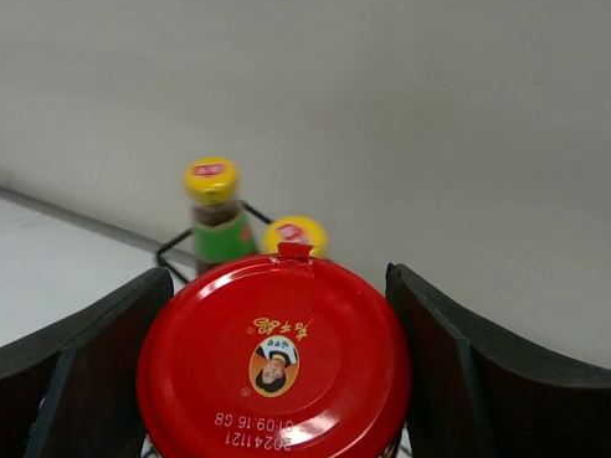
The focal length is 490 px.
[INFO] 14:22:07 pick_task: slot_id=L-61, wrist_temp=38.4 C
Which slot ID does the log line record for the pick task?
The log line records slot ID L-61.
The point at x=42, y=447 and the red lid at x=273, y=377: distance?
~1.9 inches
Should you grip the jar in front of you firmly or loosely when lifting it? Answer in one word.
Firmly
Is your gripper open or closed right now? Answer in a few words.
Partly open, around a jar.
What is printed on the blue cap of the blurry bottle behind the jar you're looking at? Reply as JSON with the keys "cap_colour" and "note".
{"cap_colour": "yellow", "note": "There is no blue cap; the caps behind the jar are yellow with a red patch, and any print is too blurry to read."}
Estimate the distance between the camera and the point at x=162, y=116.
~21.2 inches
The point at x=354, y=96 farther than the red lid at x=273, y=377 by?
~12.2 inches
